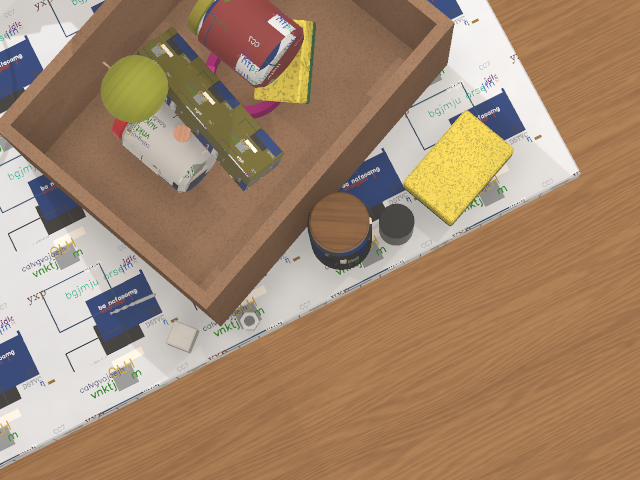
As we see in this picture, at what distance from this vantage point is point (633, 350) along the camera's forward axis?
262.3 cm

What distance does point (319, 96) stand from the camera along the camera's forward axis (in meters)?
1.92

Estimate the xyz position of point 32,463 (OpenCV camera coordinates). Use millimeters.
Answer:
(-454, 353, 2625)

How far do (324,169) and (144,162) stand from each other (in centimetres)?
24.5

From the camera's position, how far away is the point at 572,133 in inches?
105.54

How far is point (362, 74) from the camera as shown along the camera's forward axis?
1.92 meters

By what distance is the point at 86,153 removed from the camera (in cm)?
191.9

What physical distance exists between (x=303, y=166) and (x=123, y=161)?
208 mm

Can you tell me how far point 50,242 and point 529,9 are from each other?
1105 mm

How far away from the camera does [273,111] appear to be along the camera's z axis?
1.92 meters

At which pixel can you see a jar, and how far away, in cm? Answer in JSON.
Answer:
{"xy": [165, 149], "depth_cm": 184.8}

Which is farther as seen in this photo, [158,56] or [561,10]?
[561,10]

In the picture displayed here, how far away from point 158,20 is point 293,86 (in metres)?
0.19

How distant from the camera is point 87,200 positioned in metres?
1.74

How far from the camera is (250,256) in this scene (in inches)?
67.91

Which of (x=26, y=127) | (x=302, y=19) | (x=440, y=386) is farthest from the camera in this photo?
(x=440, y=386)

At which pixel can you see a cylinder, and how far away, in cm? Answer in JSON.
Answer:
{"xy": [396, 224], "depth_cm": 184.4}

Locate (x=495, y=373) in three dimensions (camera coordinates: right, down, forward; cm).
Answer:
(27.7, 21.1, 262.4)

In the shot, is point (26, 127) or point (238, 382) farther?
point (238, 382)
